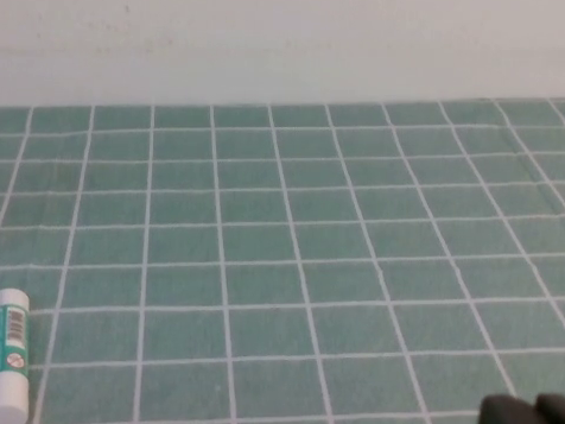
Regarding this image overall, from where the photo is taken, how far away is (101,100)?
0.58 m

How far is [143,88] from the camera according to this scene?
0.58 meters

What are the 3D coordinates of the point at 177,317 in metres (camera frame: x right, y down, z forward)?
(-0.058, 0.059, 0.394)

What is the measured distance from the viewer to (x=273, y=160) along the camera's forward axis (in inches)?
21.04

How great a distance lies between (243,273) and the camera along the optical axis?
0.43 m

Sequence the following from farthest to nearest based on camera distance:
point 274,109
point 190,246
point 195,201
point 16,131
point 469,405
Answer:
point 274,109
point 16,131
point 195,201
point 190,246
point 469,405

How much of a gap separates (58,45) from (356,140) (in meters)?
0.24

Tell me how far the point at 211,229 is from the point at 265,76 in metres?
0.18

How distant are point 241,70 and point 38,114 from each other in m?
0.17

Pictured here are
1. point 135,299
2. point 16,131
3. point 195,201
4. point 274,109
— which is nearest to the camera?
point 135,299

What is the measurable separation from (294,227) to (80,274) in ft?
0.47

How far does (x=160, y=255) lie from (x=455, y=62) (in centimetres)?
31.6

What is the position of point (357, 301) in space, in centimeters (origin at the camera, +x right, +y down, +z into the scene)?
(4.4, 5.2, 42.0)

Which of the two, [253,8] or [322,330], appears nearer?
[322,330]

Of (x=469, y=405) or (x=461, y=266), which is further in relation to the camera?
(x=461, y=266)

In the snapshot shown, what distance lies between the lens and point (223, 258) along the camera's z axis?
1.440 feet

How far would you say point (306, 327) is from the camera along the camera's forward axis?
1.308 ft

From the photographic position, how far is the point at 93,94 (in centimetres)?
57.7

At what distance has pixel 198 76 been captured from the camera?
0.58 meters

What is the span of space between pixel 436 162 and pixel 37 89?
317 mm

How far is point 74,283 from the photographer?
1.340 ft

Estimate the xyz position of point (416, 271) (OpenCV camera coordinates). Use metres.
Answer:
(0.082, 0.037, 0.446)

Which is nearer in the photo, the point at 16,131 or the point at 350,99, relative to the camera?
the point at 16,131
